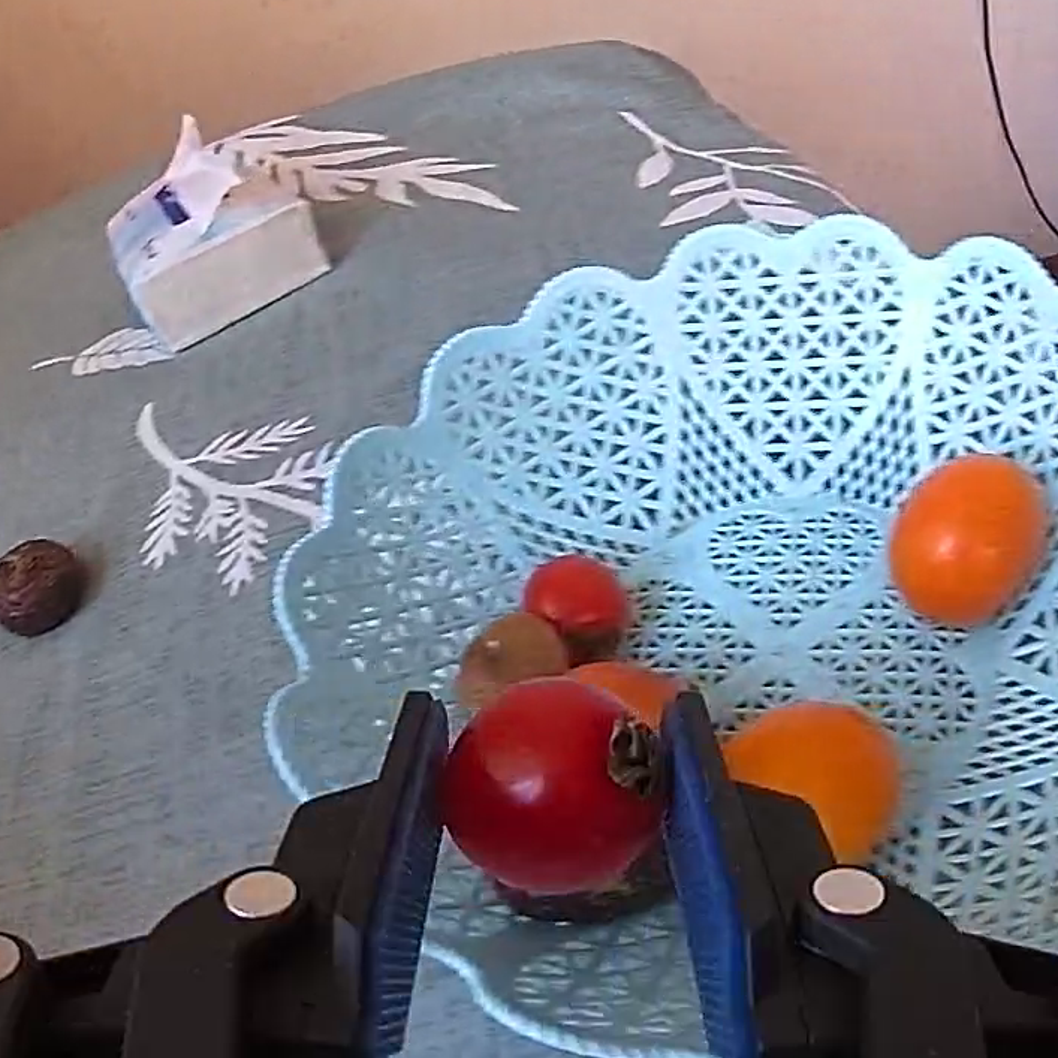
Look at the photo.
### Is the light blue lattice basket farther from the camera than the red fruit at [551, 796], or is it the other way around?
The light blue lattice basket

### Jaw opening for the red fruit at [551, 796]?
2.8 centimeters

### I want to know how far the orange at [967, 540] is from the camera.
18.8 centimeters

